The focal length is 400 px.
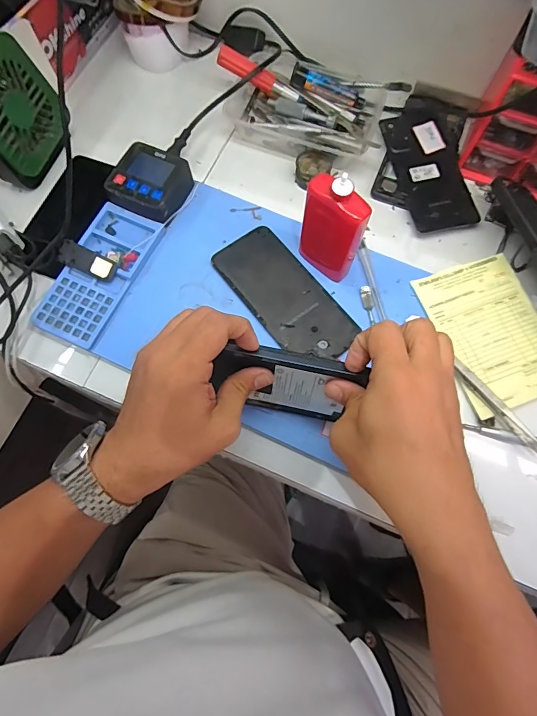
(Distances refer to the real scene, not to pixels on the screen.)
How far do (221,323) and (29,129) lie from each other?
0.332 meters

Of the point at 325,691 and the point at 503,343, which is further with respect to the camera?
the point at 503,343

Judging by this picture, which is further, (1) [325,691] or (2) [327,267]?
(2) [327,267]

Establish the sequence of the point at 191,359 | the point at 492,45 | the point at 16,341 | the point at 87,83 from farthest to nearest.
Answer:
the point at 87,83 > the point at 492,45 > the point at 16,341 > the point at 191,359

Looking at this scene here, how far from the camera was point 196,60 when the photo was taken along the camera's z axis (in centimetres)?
52.5

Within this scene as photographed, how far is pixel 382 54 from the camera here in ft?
1.564

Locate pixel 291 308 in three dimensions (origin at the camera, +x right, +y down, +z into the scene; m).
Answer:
(0.023, -0.050, 0.401)

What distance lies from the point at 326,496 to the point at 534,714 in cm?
18.2

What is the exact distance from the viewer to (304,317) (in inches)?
15.71

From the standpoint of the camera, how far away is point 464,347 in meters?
0.390

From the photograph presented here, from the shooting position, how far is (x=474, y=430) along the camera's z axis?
14.76 inches

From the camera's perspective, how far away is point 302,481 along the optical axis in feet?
1.193

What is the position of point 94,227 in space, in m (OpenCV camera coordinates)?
(-0.180, -0.135, 0.419)

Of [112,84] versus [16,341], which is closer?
[16,341]

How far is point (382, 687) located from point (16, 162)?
2.138ft

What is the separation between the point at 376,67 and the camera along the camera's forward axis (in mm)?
489

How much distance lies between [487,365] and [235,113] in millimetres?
397

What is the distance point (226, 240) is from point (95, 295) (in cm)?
14.4

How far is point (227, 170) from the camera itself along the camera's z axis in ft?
1.547

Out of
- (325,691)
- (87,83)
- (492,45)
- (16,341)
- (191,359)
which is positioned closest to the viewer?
(191,359)

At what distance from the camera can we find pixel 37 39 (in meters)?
0.434

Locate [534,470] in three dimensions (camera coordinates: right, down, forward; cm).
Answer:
(24.2, 10.2, 36.8)

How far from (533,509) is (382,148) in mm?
407
